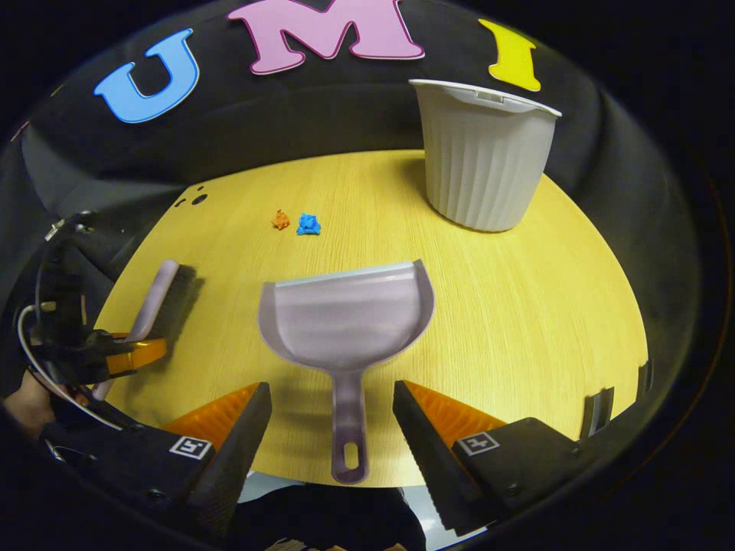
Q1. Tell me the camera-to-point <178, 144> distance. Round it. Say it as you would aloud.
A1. Forty-two centimetres

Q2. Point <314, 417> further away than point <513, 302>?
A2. No

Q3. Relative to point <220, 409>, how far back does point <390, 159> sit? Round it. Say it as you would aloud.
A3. Forty-five centimetres

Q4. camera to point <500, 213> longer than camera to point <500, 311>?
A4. Yes

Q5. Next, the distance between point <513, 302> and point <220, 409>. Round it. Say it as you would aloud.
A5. Thirty-two centimetres

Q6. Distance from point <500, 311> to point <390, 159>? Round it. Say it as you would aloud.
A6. Forty-seven centimetres

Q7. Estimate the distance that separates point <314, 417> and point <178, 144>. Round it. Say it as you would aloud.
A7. Seventy-seven centimetres

